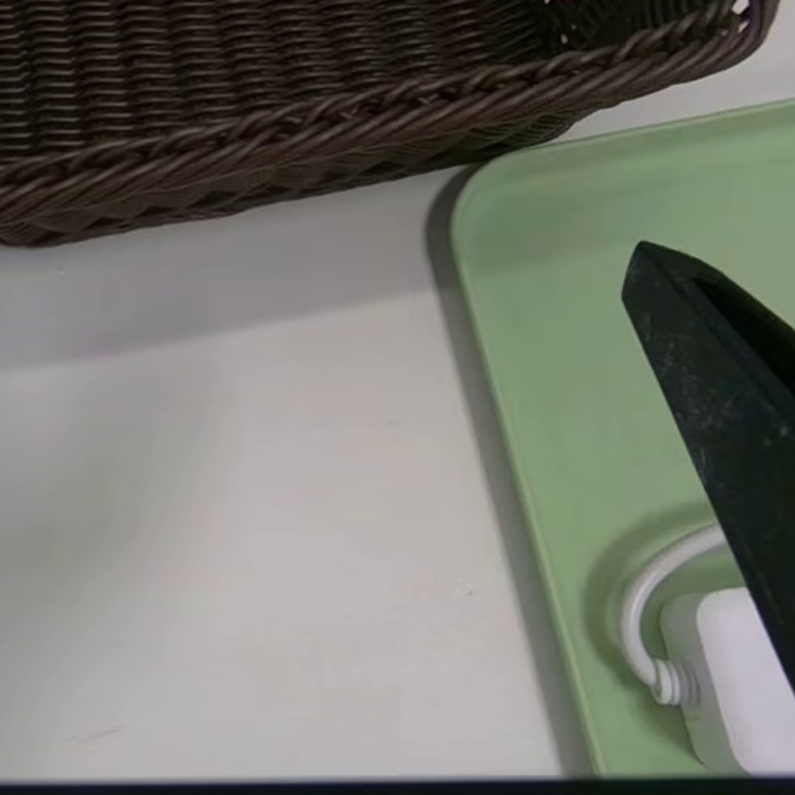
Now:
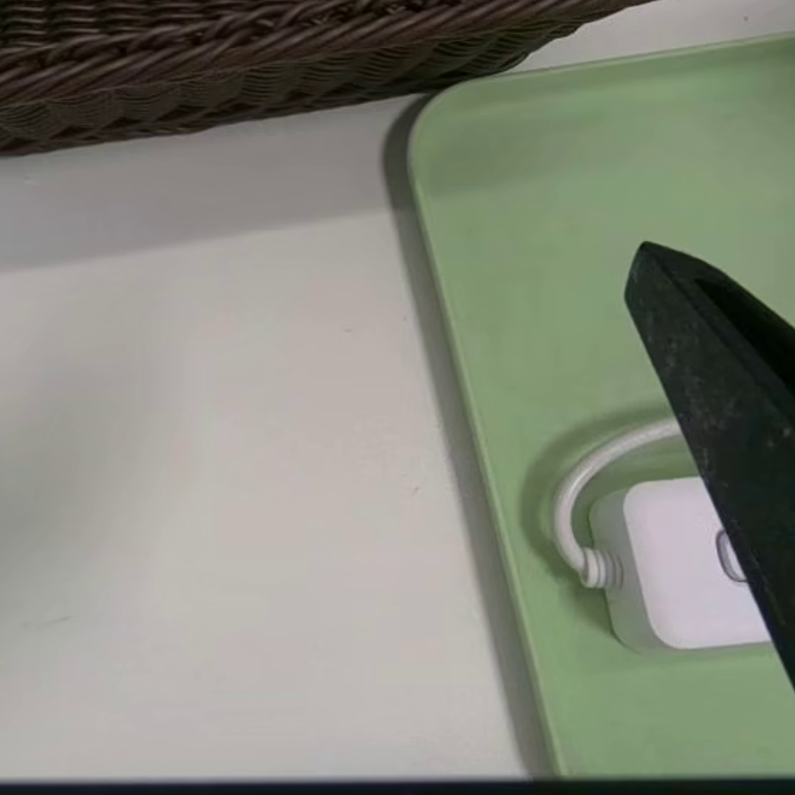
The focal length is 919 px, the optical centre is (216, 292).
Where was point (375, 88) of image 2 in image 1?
[414, 165]
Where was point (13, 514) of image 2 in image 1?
[54, 621]
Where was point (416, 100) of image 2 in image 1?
[459, 172]
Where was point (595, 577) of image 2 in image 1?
[669, 692]
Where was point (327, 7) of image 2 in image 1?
[357, 100]
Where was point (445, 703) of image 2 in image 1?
out of view
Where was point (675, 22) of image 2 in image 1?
[732, 76]
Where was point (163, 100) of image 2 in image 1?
[195, 189]
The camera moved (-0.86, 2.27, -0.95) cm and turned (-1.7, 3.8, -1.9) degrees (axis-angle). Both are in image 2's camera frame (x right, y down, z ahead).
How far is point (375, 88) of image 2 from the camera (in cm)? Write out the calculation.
Same point in image 1: (414, 165)
Lens distortion: small
With the camera's turn undone = (414, 165) rotated by (1.7, -3.8, 1.9) degrees = (356, 144)
Parallax in y = 144 - 88 = 56 px
Pixels from centre = 144 - 292 = -148 px
Depth = (focal length × move down - pixels from centre × move ahead) / parallax = (919 × 2.27 - (-148) × (-0.95)) / 56 = (2086.13 - 140.6) / 56 = 1945.53 / 56 = 34.7 cm
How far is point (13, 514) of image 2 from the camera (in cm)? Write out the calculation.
Same point in image 1: (54, 621)
Lens distortion: small
With the camera's turn undone = (54, 621) rotated by (1.7, -3.8, 1.9) degrees = (-18, 588)
Parallax in y = 588 - 514 = 74 px
Pixels from centre = 588 - 292 = 296 px
Depth = (focal length × move down - pixels from centre × move ahead) / parallax = (919 × 2.27 - 296 × (-0.95)) / 74 = (2086.13 - (-281.2)) / 74 = 2367.33 / 74 = 32.0 cm
